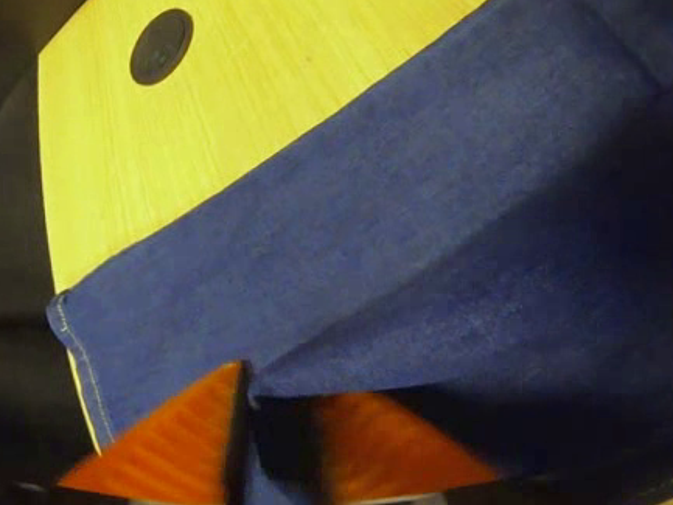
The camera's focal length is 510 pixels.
Question: Could you estimate how far the surface at (530, 69) is from the camera? No need to be exact.
Answer: 170 millimetres

Question: Estimate how far from the lens the surface at (370, 243) is. No need to be exact.
Answer: 198 millimetres

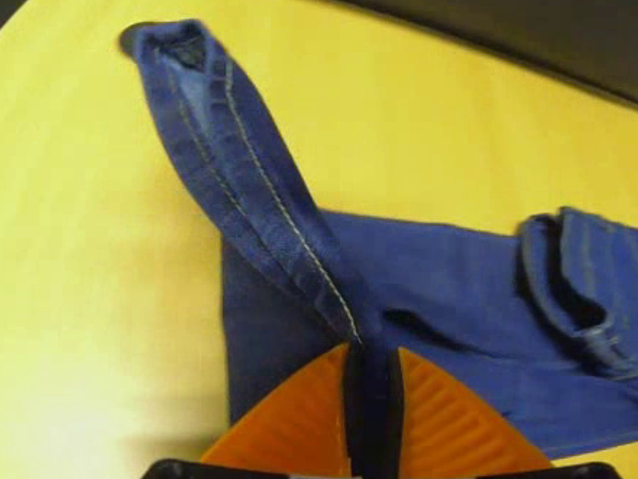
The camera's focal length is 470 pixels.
Question: Could you estimate how far the surface at (119, 28) is from the camera? No need to be exact.
Answer: 331 millimetres

Question: Estimate how far from the lens the surface at (258, 336) is. No need to be exact.
Answer: 239 millimetres

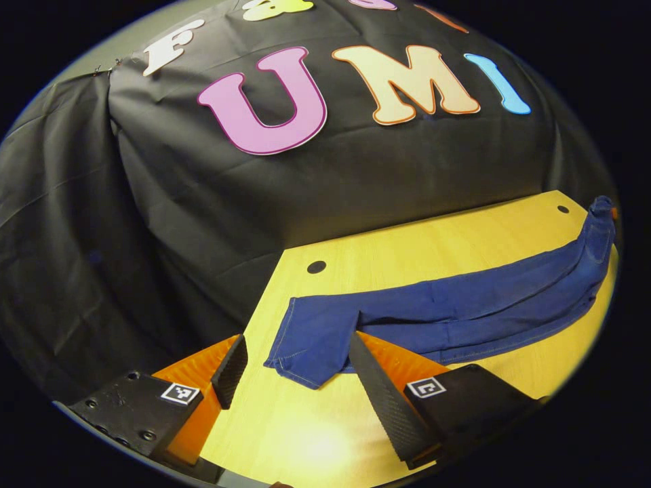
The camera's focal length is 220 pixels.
Question: Could you estimate how far the surface at (272, 247) is from the camera? No need to be exact.
Answer: 710 millimetres

Question: Estimate how far from the lens the surface at (321, 365) is. No need to be exact.
Answer: 277 millimetres

